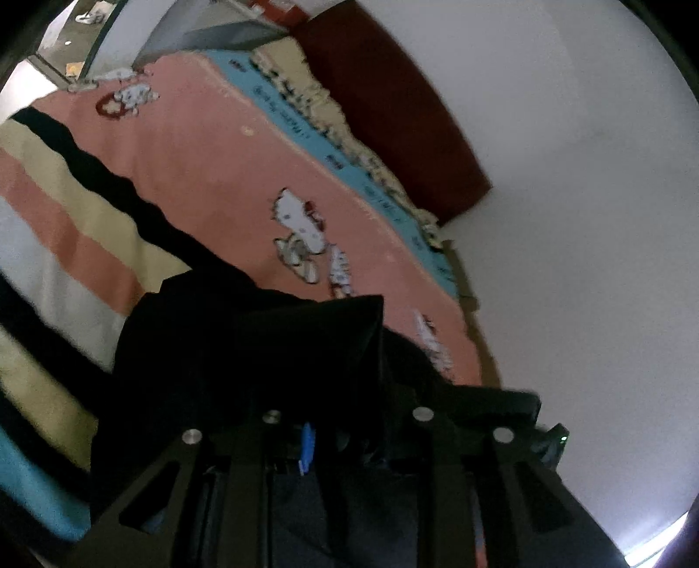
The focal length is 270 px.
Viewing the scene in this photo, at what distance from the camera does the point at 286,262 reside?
0.399m

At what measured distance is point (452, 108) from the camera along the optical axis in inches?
46.25

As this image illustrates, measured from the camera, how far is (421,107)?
1.109 m

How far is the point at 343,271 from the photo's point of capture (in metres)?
0.553

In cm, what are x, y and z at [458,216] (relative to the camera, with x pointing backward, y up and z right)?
(-163.5, 52.9, 75.3)

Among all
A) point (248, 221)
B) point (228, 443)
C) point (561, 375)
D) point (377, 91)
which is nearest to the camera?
point (228, 443)

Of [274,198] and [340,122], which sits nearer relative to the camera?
[274,198]

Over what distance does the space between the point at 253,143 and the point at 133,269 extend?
1.336ft

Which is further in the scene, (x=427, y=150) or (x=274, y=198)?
(x=427, y=150)

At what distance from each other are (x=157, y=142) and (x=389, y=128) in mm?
1234

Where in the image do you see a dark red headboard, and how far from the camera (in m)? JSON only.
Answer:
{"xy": [393, 99], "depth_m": 1.072}

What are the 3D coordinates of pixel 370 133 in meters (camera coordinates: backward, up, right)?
(-1.190, 0.827, 0.126)

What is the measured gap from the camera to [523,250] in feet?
3.905

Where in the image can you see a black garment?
(244, 349)

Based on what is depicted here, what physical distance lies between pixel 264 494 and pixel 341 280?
49.2cm

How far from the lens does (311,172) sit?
639mm

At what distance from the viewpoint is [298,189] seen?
0.539 meters

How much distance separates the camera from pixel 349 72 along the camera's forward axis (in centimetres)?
95.6

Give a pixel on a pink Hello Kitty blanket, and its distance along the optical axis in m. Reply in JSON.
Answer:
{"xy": [209, 174], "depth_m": 0.322}

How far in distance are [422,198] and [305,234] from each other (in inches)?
48.86
